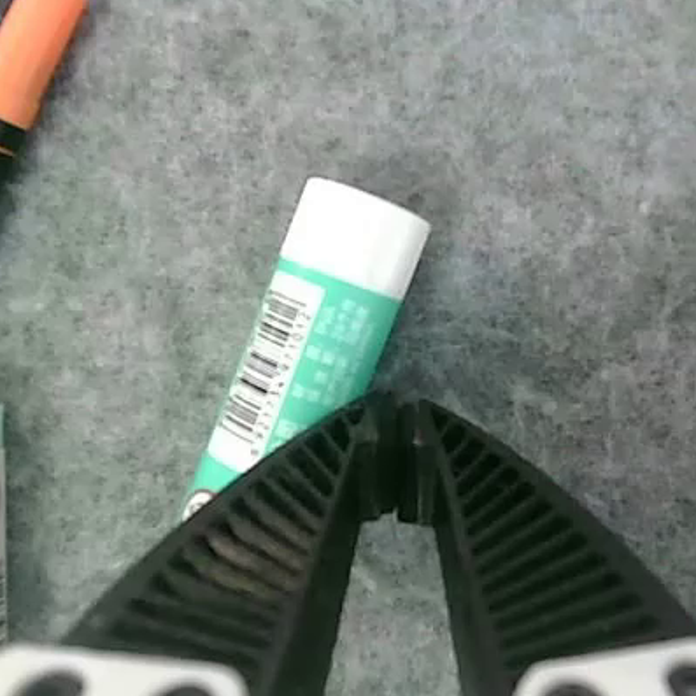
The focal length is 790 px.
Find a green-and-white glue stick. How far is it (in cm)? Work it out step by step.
Location: (351, 249)
Opposite edges: (248, 344), (366, 388)
Size in pixels = √((366 − 248)² + (388 − 344)²) = 126 px
True size ≈ 2.0 cm
Distance from the camera = focal length × true size ÷ size in pixels = 790 × 2.0 ÷ 126 = 12.5 cm
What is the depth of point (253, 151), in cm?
13.6
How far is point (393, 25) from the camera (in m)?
0.136
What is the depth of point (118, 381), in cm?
13.5
